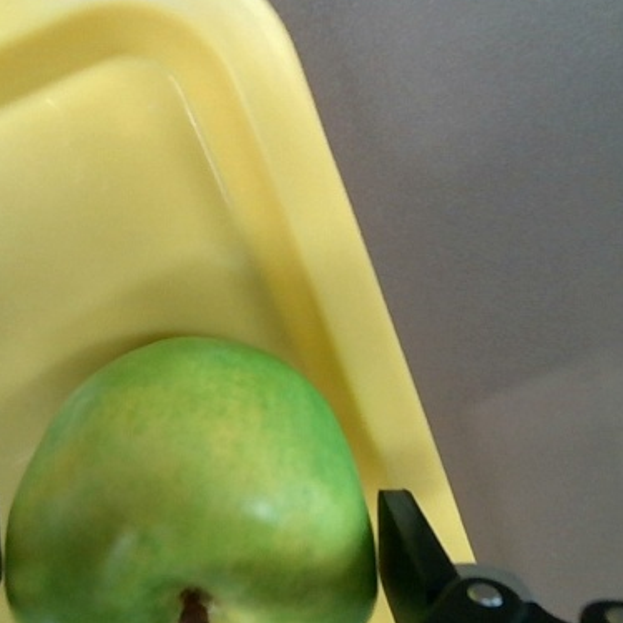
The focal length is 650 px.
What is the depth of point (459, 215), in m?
0.172
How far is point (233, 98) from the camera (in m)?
0.125
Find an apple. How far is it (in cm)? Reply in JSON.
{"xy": [196, 517], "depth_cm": 11.9}
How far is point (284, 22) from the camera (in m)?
0.150
